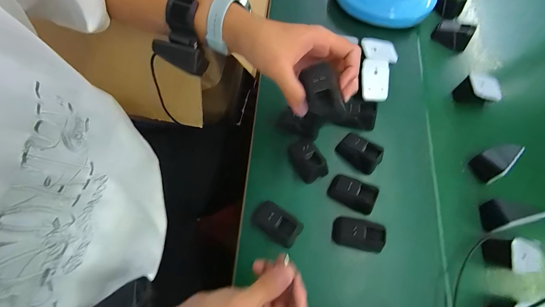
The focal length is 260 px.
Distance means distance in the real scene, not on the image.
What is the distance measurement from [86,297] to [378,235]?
0.37m

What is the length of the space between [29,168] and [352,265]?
15.05 inches

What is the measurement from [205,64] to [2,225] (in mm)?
254

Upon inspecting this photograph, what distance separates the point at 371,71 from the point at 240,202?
0.35m

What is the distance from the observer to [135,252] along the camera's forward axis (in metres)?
0.37

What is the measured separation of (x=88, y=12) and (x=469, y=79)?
0.57 metres

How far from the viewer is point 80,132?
272mm

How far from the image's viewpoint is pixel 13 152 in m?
0.20

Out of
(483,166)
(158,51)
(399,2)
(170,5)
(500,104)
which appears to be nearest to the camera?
(170,5)

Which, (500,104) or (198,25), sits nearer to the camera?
(198,25)

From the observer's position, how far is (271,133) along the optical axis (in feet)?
1.45

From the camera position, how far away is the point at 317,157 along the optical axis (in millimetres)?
386

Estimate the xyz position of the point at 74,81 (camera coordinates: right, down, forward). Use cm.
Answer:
(-20.3, -7.4, 26.2)

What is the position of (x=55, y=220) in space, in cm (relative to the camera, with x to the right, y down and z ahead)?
(-21.3, 6.6, 25.1)

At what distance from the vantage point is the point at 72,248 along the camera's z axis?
0.892 ft

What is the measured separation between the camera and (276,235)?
1.159 feet

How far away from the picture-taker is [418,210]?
42.9 cm

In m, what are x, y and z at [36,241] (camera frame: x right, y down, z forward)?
(-0.215, 0.081, 0.234)

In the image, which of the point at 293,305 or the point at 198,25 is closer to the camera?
the point at 293,305

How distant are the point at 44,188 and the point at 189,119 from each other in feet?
0.91

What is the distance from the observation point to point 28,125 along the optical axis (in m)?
0.21

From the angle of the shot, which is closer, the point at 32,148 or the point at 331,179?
the point at 32,148

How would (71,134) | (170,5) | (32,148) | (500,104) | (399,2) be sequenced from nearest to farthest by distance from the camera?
(32,148) → (71,134) → (170,5) → (399,2) → (500,104)
